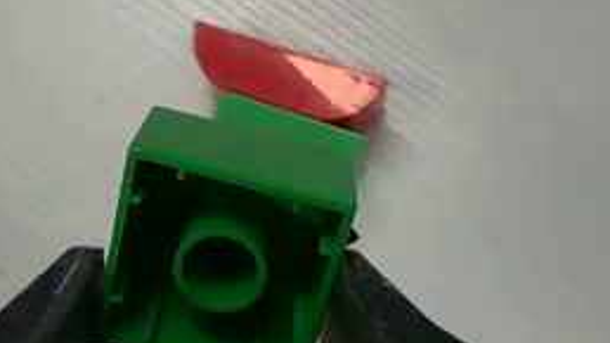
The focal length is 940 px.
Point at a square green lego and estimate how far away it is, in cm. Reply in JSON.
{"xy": [223, 249], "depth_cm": 13.5}
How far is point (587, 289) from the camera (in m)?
0.289
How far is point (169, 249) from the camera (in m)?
0.140
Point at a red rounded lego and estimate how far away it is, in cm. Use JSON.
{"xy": [289, 76], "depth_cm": 28.6}
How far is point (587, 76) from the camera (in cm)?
30.4
